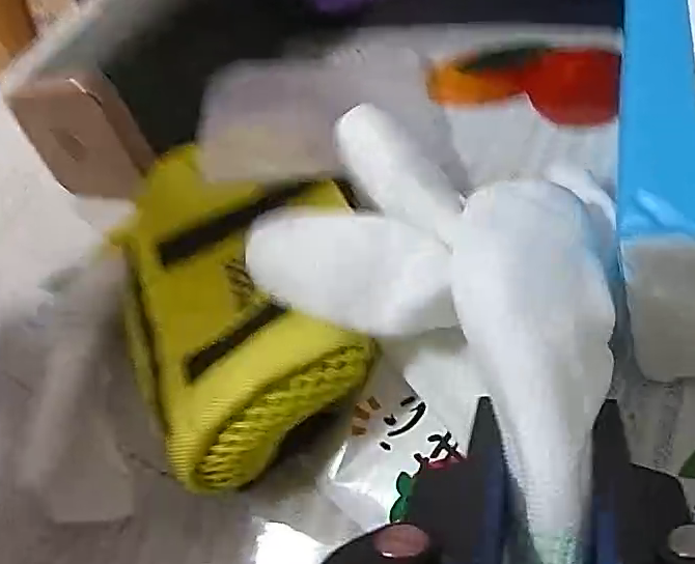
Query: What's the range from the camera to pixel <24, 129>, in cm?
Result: Depth: 27.2 cm.
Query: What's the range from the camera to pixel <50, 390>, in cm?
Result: Depth: 21.6 cm.
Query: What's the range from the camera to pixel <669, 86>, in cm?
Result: Depth: 12.1 cm.
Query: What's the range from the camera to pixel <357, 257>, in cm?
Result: Depth: 14.4 cm.
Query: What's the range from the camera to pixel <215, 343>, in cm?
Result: Depth: 16.4 cm.
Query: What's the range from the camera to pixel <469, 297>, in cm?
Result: Depth: 11.7 cm.
